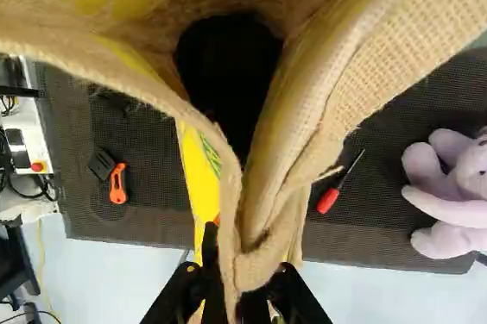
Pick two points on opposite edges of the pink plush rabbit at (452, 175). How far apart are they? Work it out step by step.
Actual size ≈ 26.3 cm
Opposite edges: (452, 130), (452, 256)
Apparent size = 256 − 130 = 126 px
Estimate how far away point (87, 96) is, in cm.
45.0
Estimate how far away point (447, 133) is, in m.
0.407
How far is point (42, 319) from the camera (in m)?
1.526
